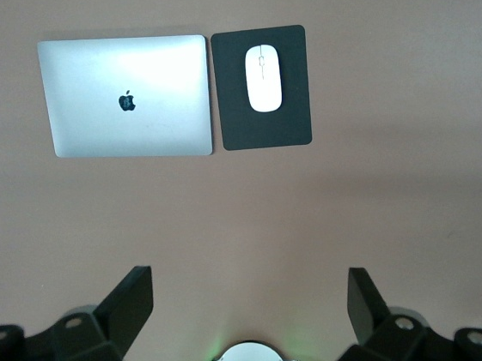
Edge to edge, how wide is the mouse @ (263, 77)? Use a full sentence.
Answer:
The mouse @ (263, 77) is approximately 5.8 cm in width.
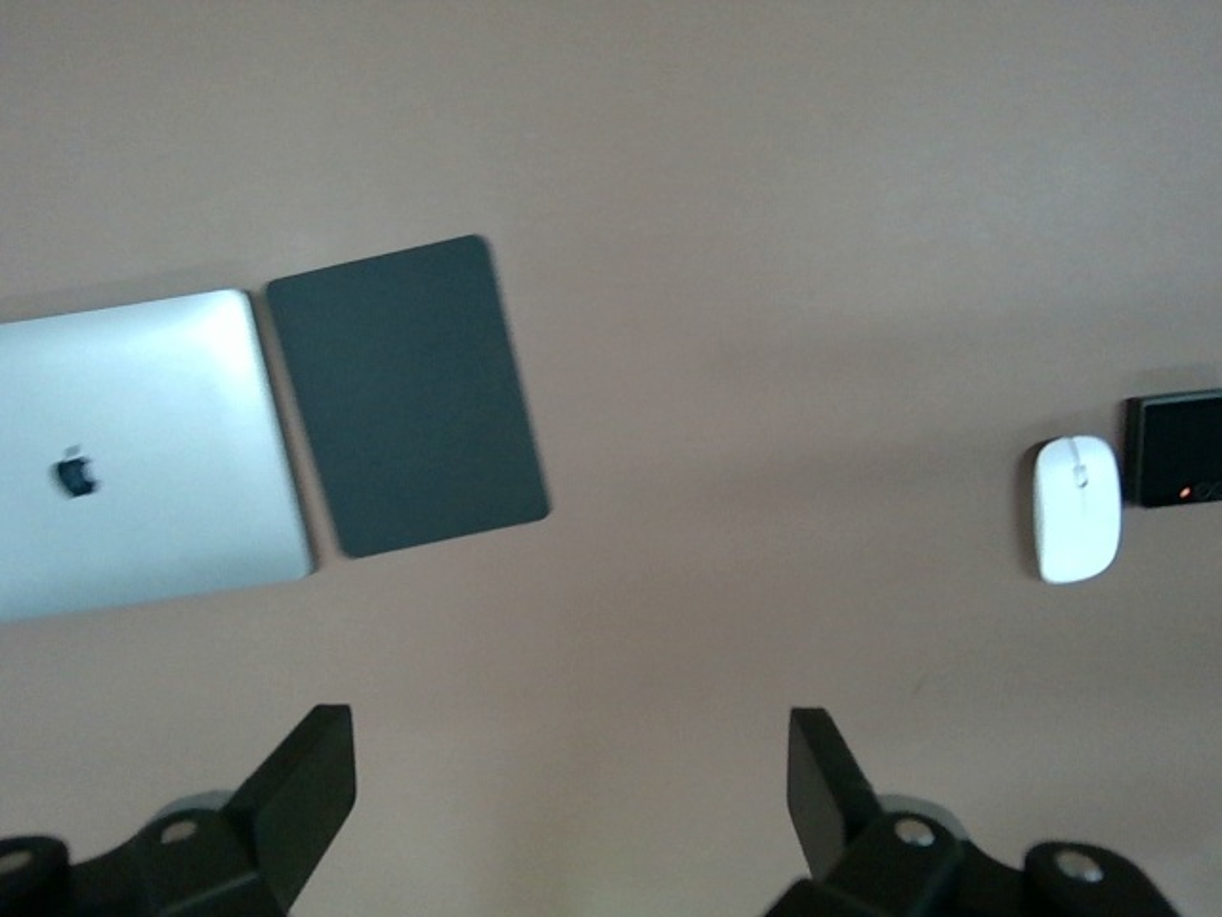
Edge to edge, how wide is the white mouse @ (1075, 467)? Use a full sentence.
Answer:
The white mouse @ (1075, 467) is approximately 6.4 cm in width.
